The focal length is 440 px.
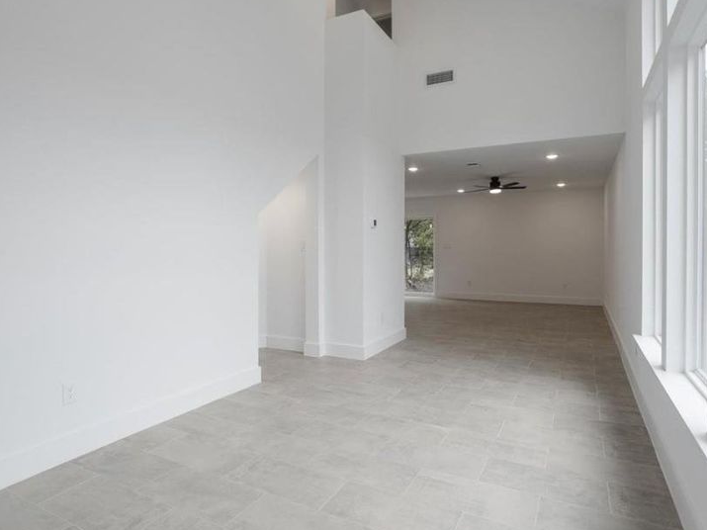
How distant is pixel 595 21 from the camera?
15.8 feet

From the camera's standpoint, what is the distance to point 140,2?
316 cm

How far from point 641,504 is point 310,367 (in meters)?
3.24

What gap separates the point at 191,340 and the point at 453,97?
4.21 m

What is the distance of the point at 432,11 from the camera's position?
566cm

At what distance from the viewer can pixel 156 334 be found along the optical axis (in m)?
3.34

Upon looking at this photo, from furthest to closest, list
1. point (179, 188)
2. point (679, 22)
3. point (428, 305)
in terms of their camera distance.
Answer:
point (428, 305) → point (179, 188) → point (679, 22)

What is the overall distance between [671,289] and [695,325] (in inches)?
9.8

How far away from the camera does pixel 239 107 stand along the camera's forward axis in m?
4.05

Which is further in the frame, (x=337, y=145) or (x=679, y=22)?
(x=337, y=145)

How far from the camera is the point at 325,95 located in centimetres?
533

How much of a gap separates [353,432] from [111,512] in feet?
5.03

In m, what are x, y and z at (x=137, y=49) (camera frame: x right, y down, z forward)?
(-1.56, -1.56, 3.15)

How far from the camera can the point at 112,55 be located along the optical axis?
117 inches

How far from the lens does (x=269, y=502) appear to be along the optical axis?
229 centimetres

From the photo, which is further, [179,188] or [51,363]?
[179,188]

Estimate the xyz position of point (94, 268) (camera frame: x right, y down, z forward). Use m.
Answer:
(-1.71, 0.02, 2.90)

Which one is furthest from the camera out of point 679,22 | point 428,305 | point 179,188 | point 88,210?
point 428,305

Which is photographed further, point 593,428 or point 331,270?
point 331,270

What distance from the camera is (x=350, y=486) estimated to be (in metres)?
2.44

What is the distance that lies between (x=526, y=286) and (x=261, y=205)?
8.30 meters

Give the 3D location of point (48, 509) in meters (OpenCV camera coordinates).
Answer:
(-1.53, 1.23, 2.24)

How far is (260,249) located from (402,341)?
2.34 meters
